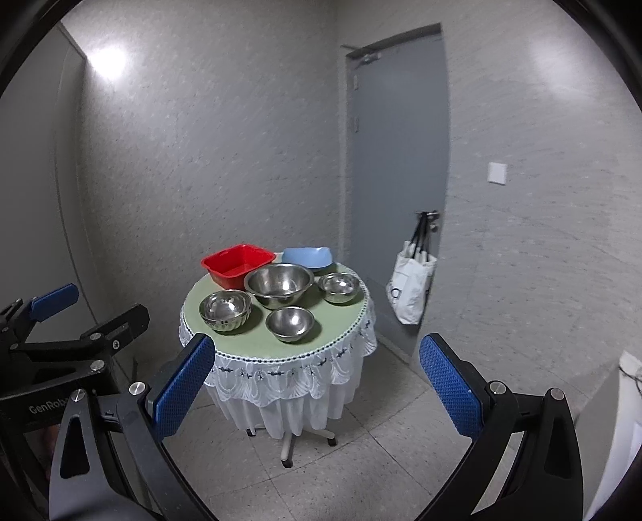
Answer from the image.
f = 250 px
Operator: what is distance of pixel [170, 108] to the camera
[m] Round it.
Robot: 0.95 m
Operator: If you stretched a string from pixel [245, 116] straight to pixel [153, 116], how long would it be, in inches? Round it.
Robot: 19 in
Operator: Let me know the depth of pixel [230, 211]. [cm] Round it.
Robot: 130 cm
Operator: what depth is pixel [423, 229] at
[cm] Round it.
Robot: 110 cm
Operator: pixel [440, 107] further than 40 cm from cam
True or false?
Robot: True
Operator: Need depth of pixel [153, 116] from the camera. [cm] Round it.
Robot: 93 cm
